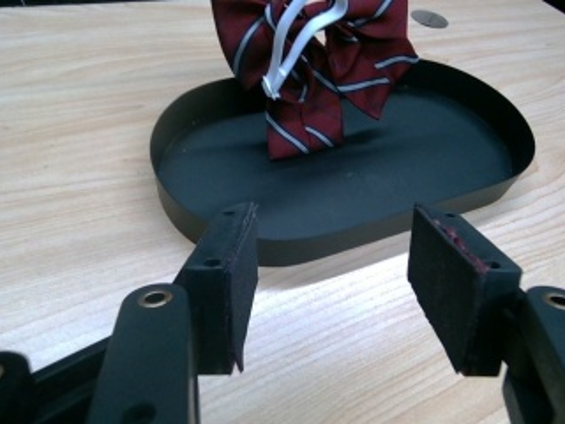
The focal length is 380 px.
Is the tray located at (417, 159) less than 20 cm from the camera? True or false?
False
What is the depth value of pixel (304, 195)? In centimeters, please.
The camera is 26.5 cm from pixel (304, 195).
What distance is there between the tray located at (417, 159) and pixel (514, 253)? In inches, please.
Looks like 3.9 in.
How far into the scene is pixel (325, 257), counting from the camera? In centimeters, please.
It's 23.7 cm away.
